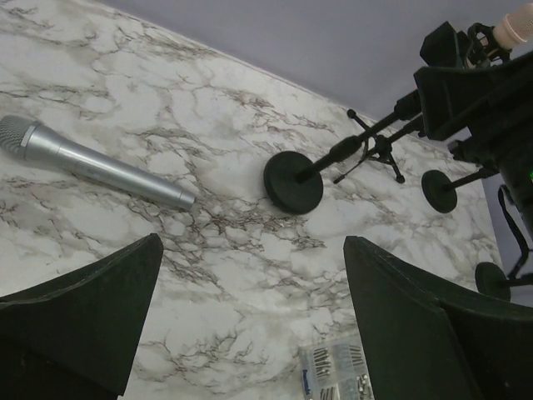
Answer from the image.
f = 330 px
**Is the target, the silver microphone at pixel (x=28, y=139), left or right of where the fingers are?**
The answer is left.

**How much approach distance remains between the fingertips and the silver microphone at pixel (x=28, y=139)? (Unit: inches)**
It's 8.1 in.

